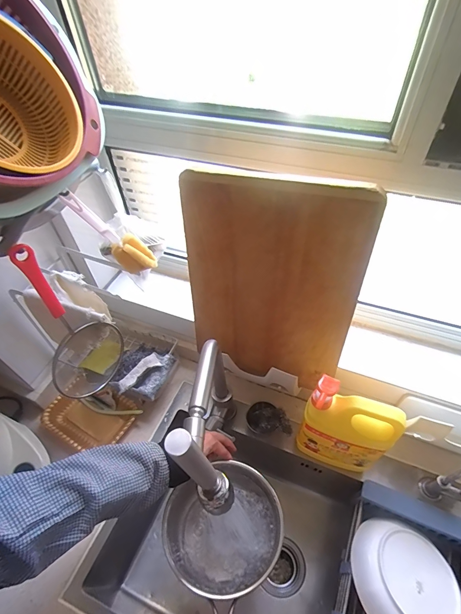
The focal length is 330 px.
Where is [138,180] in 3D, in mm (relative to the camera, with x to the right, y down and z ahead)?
(-201, -275, 742)

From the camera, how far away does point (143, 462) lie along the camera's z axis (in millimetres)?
463

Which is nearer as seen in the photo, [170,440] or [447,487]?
[170,440]

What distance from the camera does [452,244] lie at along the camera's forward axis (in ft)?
2.090

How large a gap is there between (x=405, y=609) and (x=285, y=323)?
47.8 centimetres

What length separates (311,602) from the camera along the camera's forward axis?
2.140ft

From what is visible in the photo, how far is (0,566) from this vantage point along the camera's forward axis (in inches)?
13.61

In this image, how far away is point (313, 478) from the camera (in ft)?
3.270

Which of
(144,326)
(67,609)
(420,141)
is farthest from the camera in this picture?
(144,326)

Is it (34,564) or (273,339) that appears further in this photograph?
(273,339)

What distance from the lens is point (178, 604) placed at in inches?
25.59

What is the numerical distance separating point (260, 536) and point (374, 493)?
0.239 meters

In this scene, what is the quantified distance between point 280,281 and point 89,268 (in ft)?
1.419

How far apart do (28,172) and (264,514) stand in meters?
0.605

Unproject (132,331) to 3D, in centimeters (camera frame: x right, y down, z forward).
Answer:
(-24.9, 6.4, 83.2)

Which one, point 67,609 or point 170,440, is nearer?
point 170,440

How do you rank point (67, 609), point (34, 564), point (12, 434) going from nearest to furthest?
point (34, 564), point (67, 609), point (12, 434)

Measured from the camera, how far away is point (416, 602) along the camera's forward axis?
1.586ft

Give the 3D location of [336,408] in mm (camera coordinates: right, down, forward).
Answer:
(171, 165, 515)

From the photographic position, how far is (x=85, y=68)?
58.9 centimetres

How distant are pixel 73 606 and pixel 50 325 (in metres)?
0.487

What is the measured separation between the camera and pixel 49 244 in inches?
26.21

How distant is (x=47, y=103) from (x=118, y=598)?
906mm
